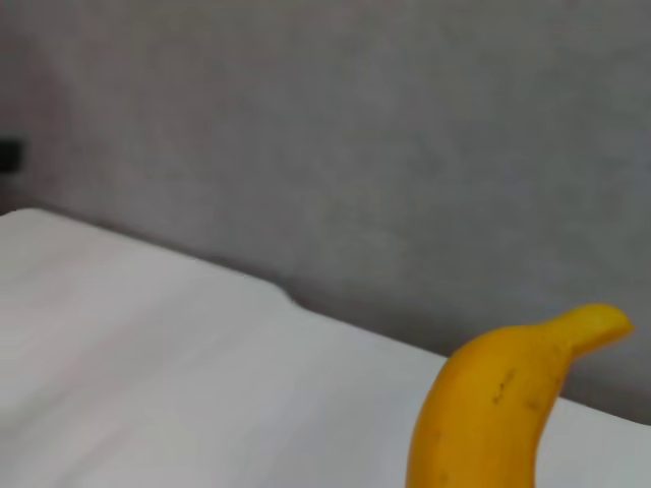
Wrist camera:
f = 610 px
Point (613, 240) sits 47.3 centimetres from the camera.
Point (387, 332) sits 62.8 centimetres from the camera.
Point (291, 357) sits 55.6 centimetres from the camera.
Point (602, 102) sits 43.3 centimetres from the camera.
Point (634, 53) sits 41.1 centimetres from the camera.
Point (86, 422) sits 48.4 centimetres from the camera.
